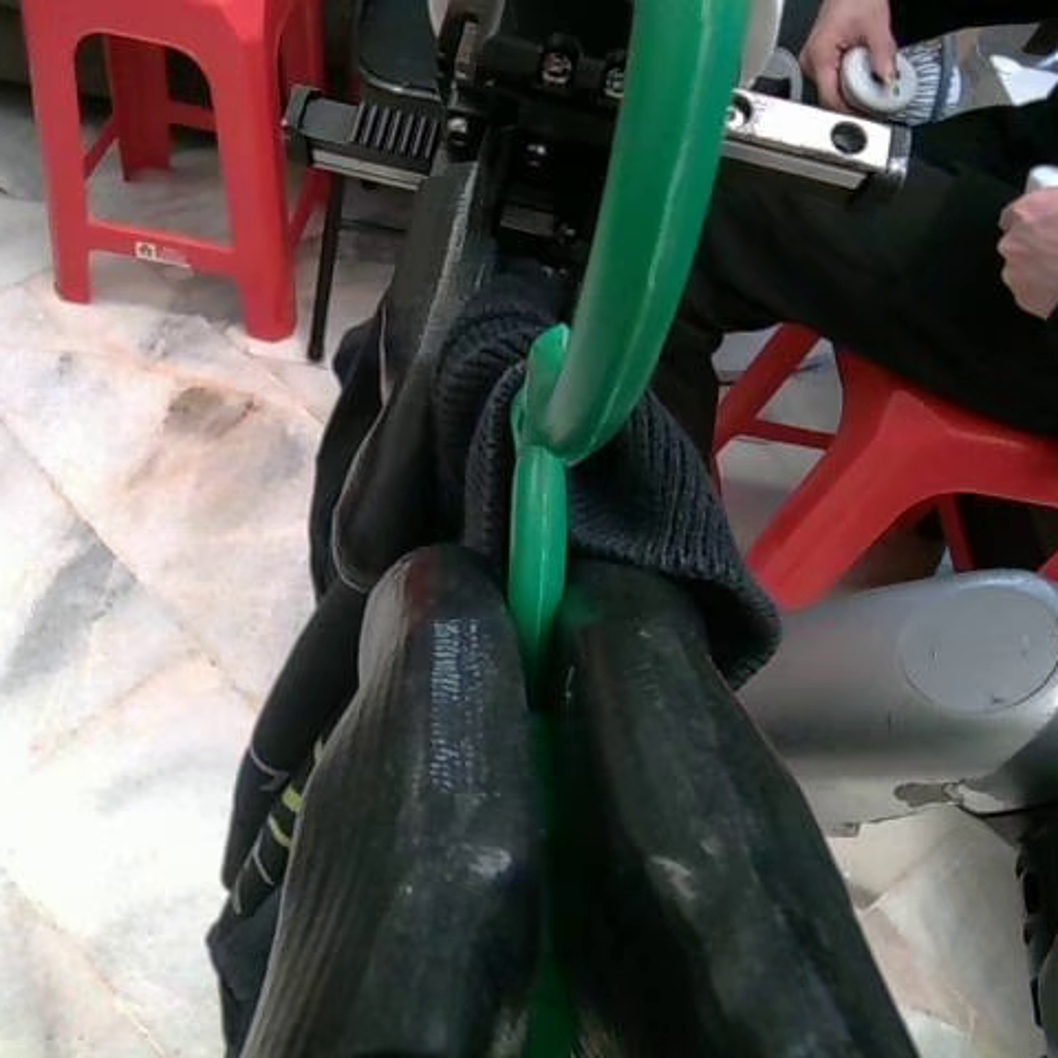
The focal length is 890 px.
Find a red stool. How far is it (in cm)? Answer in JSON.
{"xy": [230, 38], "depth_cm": 101.9}
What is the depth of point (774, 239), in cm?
67.4
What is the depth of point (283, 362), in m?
1.28
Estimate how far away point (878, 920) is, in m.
0.90
